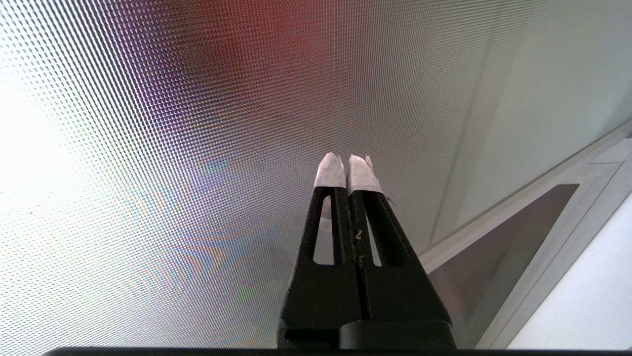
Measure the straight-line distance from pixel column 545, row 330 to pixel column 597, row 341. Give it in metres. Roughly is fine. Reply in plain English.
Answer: Straight-line distance, pixel column 545, row 330 to pixel column 597, row 341: 0.14m.
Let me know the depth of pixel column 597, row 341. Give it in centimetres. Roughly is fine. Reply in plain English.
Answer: The range from the camera to pixel column 597, row 341 is 50cm.
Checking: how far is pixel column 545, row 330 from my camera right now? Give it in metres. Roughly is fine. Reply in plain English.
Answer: Looking through the camera, pixel column 545, row 330 is about 0.63m away.
